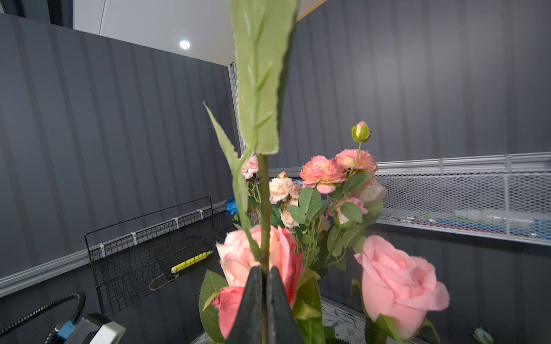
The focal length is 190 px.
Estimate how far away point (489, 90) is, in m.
0.389
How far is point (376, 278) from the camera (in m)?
0.142
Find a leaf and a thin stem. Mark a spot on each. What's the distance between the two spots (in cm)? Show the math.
Leaf: pixel (297, 214), depth ≈ 34.0 cm
Thin stem: pixel (265, 259), depth ≈ 9.4 cm
Gap across the image ≈ 6.6 cm
Depth gap = 34.0 − 9.4 = 24.6 cm
Distance = √(gap across the image² + depth gap²) = √(6.6² + 24.6²) = 25.5 cm
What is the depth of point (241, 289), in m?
0.147
